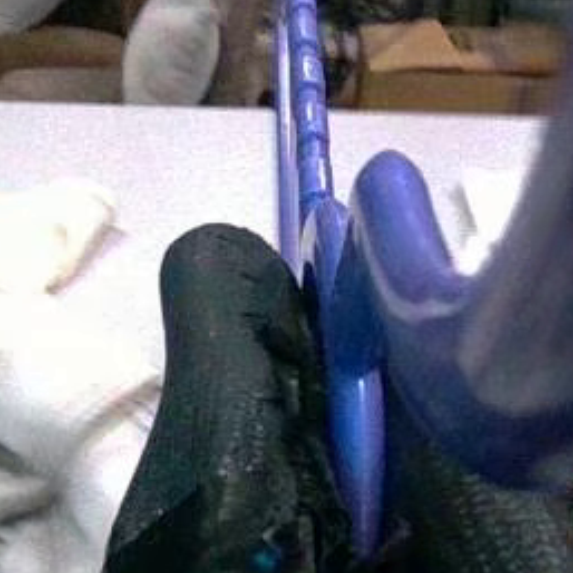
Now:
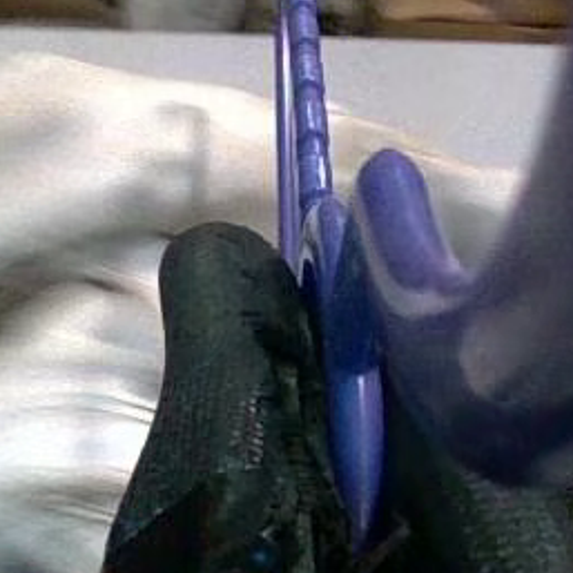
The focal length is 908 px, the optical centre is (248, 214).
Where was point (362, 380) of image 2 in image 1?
on the gripper
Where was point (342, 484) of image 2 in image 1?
on the gripper
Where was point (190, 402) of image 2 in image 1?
on the gripper
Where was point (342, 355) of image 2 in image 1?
on the gripper
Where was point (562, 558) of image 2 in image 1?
on the gripper
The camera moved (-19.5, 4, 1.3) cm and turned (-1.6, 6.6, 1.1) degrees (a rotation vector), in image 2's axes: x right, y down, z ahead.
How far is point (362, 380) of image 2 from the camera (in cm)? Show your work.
In image 1: it moves with the camera, so can't triangulate
Depth ≈ 7.5 cm
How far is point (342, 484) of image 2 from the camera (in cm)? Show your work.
In image 1: it moves with the camera, so can't triangulate
Depth ≈ 7.1 cm
